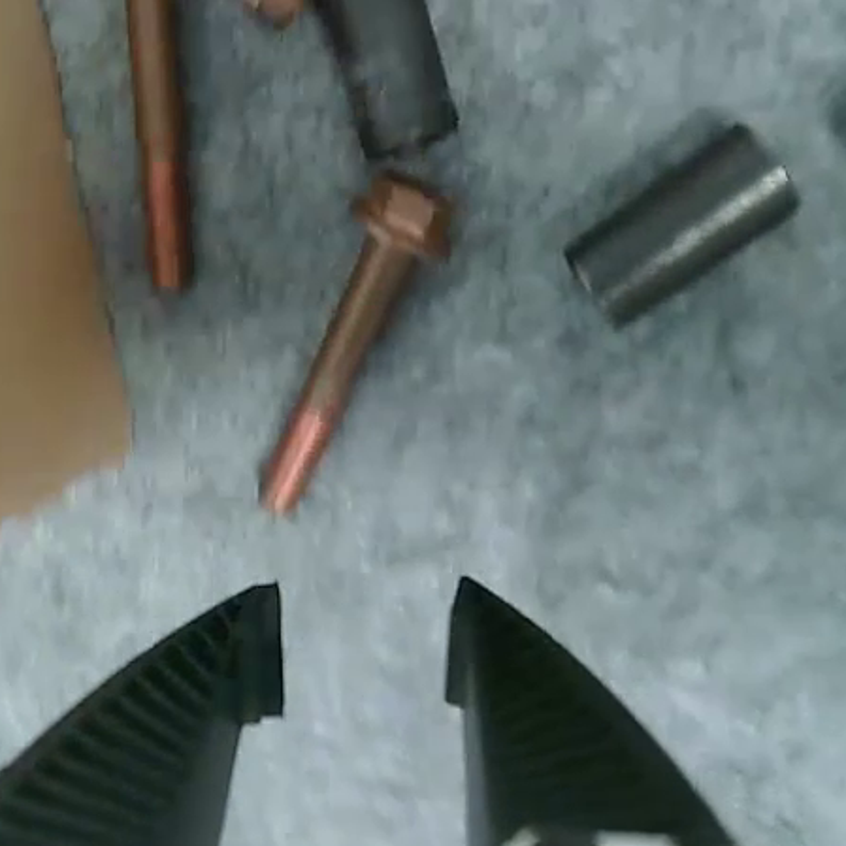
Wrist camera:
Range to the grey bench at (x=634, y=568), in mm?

That's 175 mm.

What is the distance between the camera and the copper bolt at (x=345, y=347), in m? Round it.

Its depth is about 0.17 m.

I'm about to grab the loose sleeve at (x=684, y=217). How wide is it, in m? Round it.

I'd say 0.02 m.

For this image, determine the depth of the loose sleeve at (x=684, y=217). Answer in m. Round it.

Estimated at 0.14 m.

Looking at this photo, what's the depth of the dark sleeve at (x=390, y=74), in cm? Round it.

It's roughly 14 cm from the lens.

